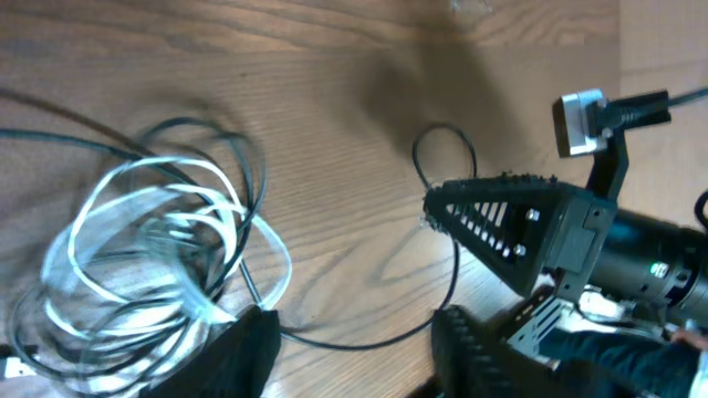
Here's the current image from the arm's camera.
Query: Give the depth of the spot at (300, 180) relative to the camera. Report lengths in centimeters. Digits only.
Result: 30.7
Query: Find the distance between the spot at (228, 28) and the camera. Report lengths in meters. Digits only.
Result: 0.261
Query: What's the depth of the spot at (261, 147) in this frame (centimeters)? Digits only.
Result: 28.4
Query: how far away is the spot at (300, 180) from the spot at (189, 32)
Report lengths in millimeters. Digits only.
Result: 135
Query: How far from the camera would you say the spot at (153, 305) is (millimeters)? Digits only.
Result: 244
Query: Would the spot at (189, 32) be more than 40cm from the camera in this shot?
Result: Nope
